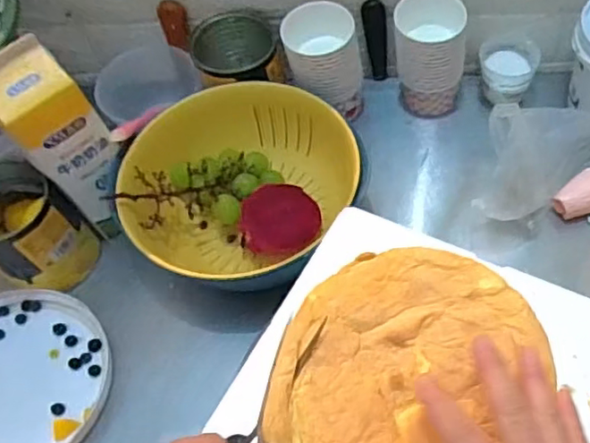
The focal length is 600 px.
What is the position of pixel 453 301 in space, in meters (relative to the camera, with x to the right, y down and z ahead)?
(0.111, 0.056, 0.407)

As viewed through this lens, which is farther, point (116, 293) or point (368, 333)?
point (116, 293)

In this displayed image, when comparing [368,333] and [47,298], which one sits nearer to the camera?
[368,333]

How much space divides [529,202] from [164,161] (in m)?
0.405

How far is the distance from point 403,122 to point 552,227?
0.248m

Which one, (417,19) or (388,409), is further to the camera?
(417,19)

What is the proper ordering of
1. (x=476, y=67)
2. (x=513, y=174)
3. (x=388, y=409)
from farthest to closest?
1. (x=476, y=67)
2. (x=513, y=174)
3. (x=388, y=409)

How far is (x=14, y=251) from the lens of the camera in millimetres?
678

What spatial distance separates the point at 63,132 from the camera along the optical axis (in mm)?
642

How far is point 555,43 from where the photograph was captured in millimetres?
727

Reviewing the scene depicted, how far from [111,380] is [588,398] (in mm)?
477

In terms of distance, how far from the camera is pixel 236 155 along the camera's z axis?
0.719 meters

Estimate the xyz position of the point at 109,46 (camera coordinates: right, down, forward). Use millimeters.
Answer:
(-219, -214, 834)

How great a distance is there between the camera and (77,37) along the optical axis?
0.831m

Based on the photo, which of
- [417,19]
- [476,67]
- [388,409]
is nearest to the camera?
[388,409]

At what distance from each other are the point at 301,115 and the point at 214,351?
0.938ft

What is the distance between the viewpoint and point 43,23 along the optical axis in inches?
31.95

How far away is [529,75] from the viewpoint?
71.4cm

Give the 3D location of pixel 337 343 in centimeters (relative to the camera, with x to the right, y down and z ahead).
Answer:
(3.0, 8.2, 40.3)

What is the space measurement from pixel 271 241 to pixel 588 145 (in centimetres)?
38.9

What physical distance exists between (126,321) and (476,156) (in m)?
0.446

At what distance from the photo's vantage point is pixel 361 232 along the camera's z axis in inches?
21.66

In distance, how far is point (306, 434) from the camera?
1.221ft
